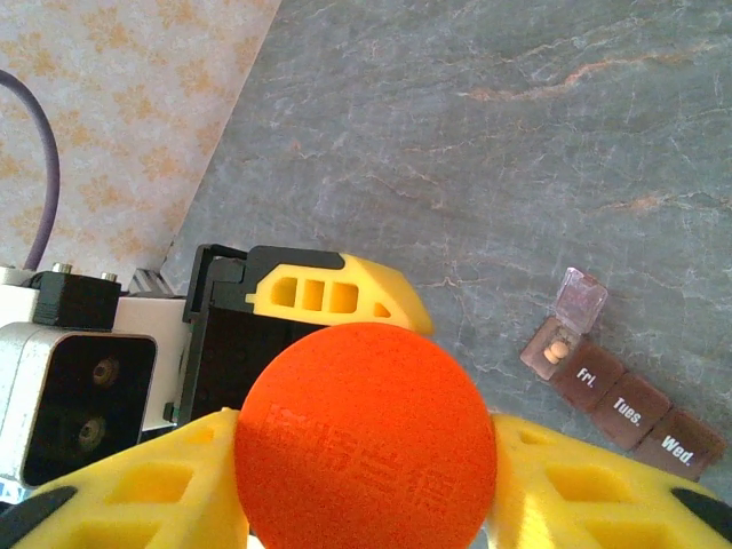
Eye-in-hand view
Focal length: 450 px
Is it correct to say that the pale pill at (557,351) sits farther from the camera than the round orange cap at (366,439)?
yes
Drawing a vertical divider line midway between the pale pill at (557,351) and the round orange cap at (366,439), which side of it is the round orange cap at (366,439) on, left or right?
left
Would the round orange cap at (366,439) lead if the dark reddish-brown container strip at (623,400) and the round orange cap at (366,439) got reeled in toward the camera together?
yes
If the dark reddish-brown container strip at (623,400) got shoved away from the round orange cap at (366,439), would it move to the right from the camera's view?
yes
